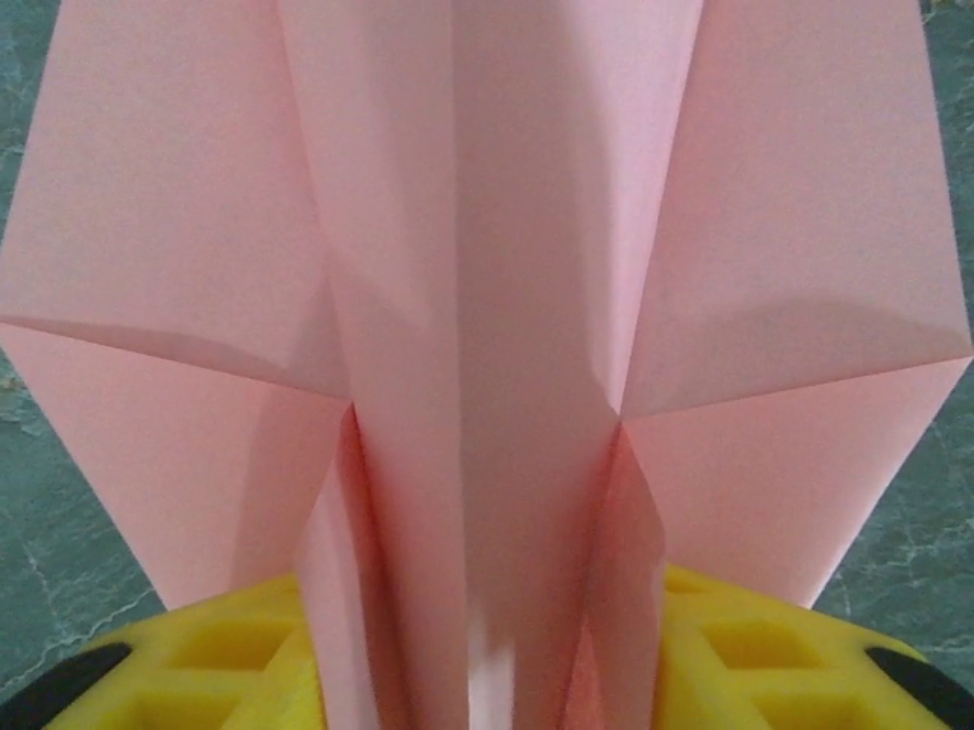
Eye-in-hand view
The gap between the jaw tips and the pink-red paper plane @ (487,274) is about 2.1 in.
